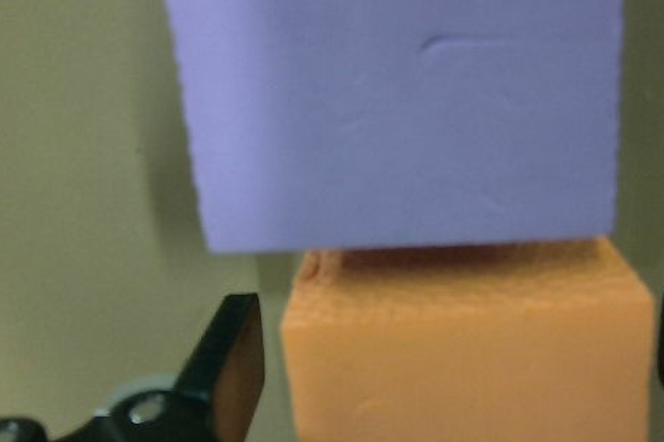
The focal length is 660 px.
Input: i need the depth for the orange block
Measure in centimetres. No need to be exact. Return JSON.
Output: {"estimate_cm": 11}
